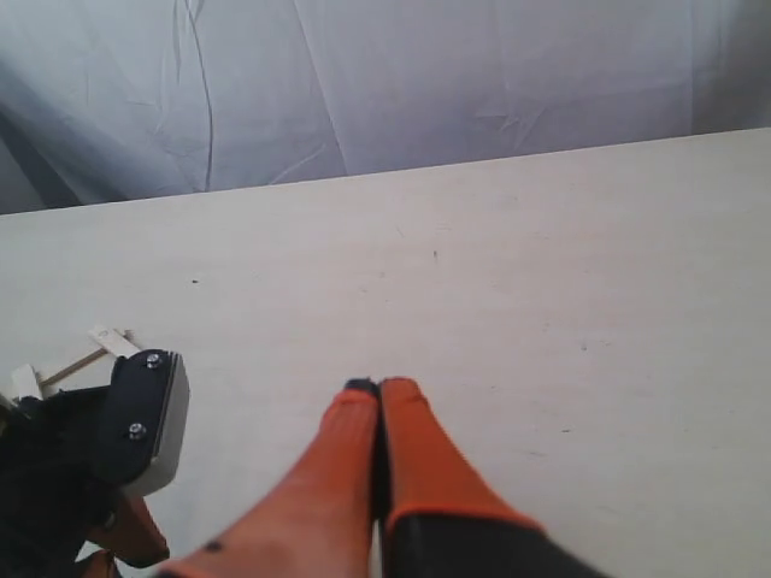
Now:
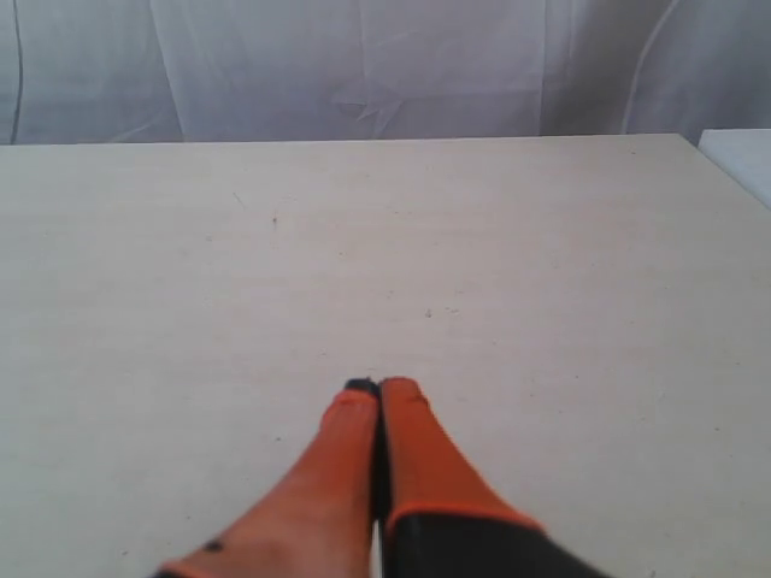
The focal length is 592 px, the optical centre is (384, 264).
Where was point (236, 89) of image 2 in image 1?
[387, 116]
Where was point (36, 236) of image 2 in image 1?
[246, 276]
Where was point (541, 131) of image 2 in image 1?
[693, 122]
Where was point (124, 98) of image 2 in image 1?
[294, 134]
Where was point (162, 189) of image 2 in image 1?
[335, 224]
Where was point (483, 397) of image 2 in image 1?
[635, 429]
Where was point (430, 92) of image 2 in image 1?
[572, 97]
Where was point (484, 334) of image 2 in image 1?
[635, 365]
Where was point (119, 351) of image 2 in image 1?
[324, 380]
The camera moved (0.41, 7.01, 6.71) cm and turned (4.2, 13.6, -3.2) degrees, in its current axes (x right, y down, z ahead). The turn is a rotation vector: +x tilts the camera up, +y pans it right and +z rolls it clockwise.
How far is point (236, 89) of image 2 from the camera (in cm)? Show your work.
In image 1: (387, 116)
Lens distortion: small
Without the rotation = (387, 116) rotated by (-4.2, -13.6, 3.2) degrees = (252, 155)
Shift in y = 155 - 89 = 66 px
Pixels from centre = 155 - 264 = -109 px
Depth = (focal length * move down - pixels from centre * move ahead) / shift = (592 * 7.01 - (-109) * 6.71) / 66 = (4149.92 - (-731.39)) / 66 = 4881.31 / 66 = 74.0 cm
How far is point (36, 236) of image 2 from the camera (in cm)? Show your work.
In image 1: (246, 276)
Lens distortion: small
Without the rotation = (246, 276) rotated by (-4.2, -13.6, 3.2) degrees = (83, 310)
Shift in y = 310 - 236 = 74 px
Pixels from centre = 310 - 264 = 46 px
Depth = (focal length * move down - pixels from centre * move ahead) / shift = (592 * 7.01 - 46 * 6.71) / 74 = (4149.92 - 308.66) / 74 = 3841.26 / 74 = 51.9 cm
